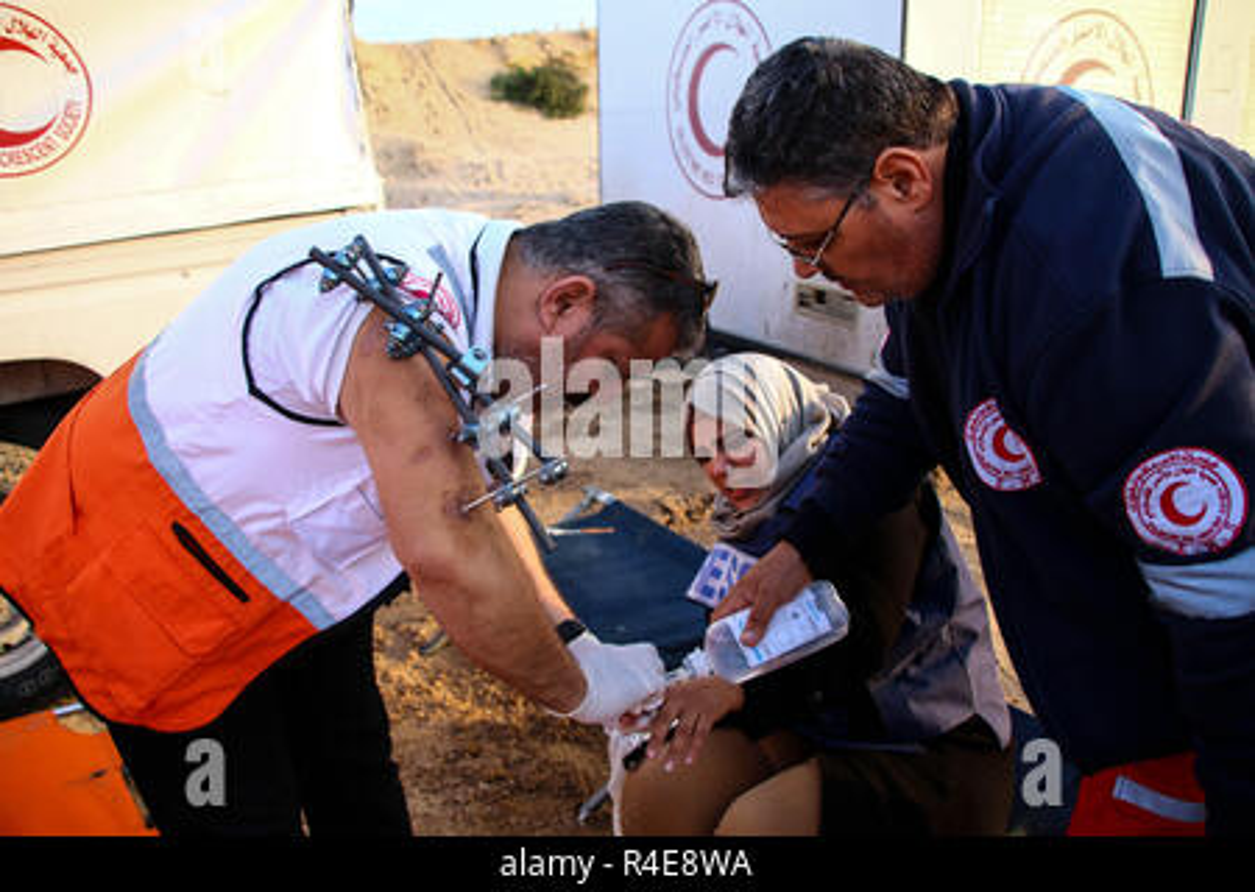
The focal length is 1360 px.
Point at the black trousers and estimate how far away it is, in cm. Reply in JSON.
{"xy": [280, 754], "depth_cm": 176.8}
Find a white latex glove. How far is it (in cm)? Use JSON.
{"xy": [614, 678], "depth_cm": 176.6}
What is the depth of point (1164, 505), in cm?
130.4
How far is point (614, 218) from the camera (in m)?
1.567
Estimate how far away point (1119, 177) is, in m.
1.350
